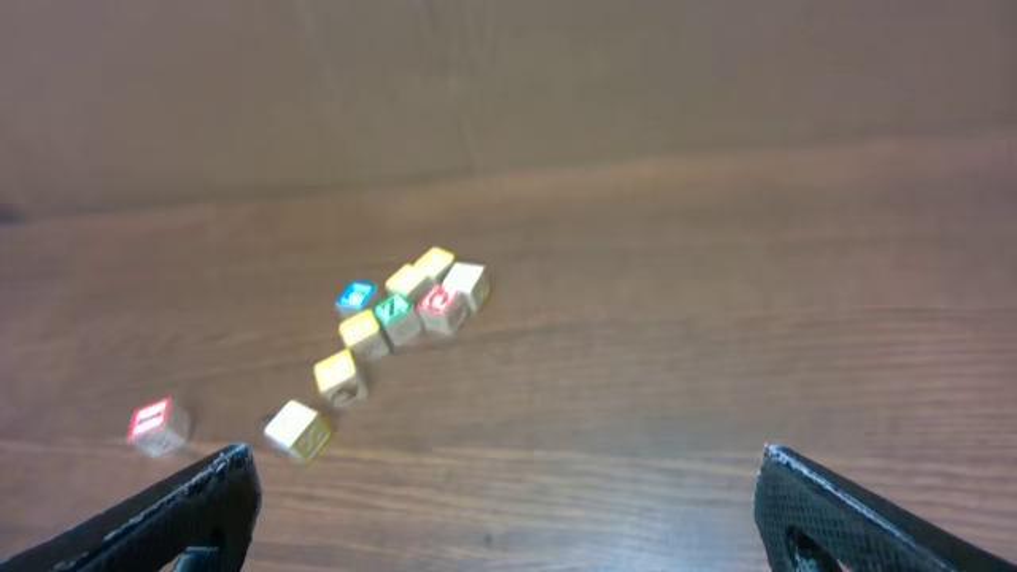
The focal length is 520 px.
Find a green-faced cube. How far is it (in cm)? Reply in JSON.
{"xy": [398, 316], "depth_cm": 44.0}
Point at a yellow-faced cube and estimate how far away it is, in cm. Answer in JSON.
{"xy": [297, 431], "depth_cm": 37.4}
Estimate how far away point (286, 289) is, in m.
0.549
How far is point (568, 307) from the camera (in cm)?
45.2
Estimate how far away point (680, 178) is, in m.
0.557
